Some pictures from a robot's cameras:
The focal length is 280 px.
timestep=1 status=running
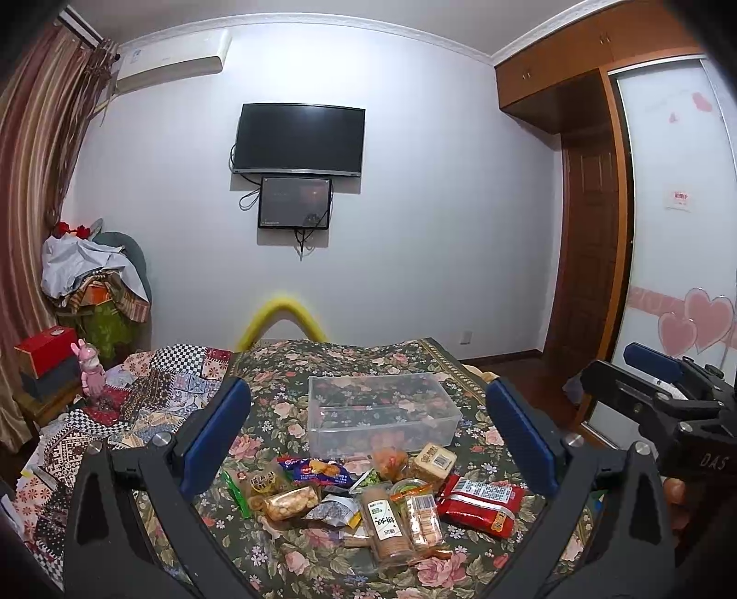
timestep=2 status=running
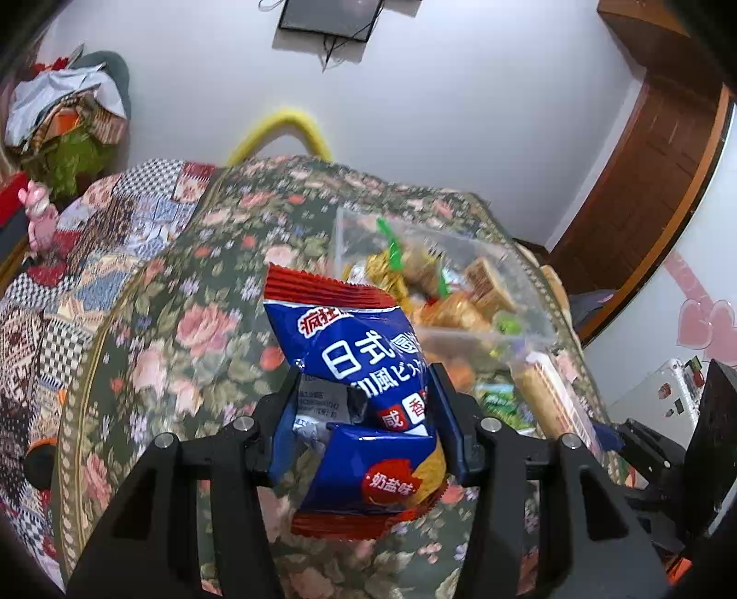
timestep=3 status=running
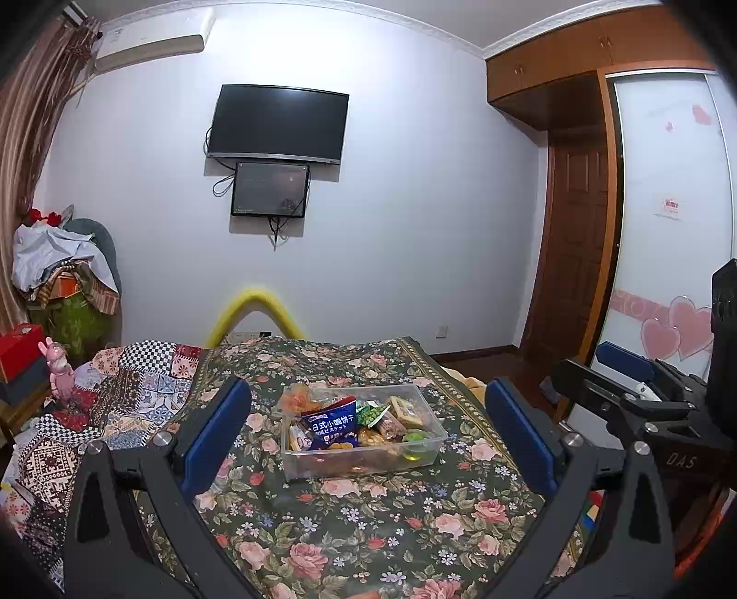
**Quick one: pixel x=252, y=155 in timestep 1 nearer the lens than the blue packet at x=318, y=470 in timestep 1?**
no

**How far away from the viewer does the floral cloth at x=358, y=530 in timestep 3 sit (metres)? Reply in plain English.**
Close to 0.28m.

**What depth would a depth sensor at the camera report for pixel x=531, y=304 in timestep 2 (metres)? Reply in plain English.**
That's 0.32m.

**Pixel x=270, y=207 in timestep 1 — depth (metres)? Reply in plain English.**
Close to 1.41m.

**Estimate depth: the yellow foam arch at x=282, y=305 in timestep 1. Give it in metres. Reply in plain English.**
Approximately 1.60m.

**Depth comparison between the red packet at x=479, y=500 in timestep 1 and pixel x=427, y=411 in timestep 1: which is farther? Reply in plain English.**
Pixel x=427, y=411 in timestep 1 is the farther one.

